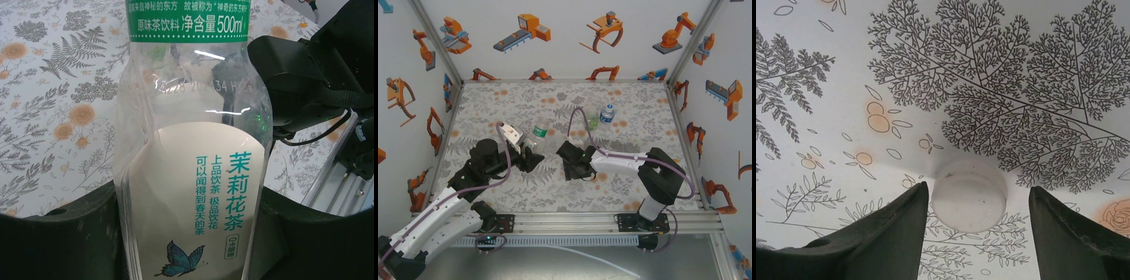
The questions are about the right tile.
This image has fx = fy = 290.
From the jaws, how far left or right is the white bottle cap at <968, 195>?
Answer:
0.2 inches left.
